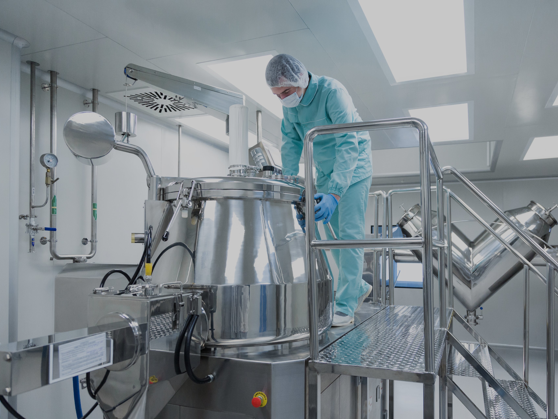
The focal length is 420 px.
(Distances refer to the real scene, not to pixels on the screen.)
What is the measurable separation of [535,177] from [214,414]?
6.57 m

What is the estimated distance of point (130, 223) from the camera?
3531 mm

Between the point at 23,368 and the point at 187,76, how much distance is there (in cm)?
265

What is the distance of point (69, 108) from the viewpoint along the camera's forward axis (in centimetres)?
303

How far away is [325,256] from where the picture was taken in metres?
1.52

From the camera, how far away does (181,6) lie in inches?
83.4

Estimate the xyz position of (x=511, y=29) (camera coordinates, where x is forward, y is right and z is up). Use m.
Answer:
(2.21, 1.24, 0.96)

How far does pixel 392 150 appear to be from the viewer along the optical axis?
621cm

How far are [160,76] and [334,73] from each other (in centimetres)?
131

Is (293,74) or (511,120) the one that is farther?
(511,120)

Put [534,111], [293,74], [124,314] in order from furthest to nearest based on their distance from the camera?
1. [534,111]
2. [293,74]
3. [124,314]

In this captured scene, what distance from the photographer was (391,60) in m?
2.64

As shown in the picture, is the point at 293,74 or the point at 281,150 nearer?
the point at 293,74

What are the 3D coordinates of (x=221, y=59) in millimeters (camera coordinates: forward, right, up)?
(2701, -371, 967)

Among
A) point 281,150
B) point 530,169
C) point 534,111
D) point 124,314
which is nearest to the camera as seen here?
point 124,314

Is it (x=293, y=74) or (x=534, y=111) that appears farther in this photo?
(x=534, y=111)

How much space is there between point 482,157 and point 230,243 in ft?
18.3

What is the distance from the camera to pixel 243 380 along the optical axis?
104 centimetres

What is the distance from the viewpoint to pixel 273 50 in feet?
8.42

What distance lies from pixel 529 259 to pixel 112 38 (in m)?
4.11

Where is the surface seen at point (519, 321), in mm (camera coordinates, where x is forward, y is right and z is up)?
(5801, 3347, -1558)

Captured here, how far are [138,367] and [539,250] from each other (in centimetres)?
168

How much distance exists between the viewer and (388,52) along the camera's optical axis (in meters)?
2.54
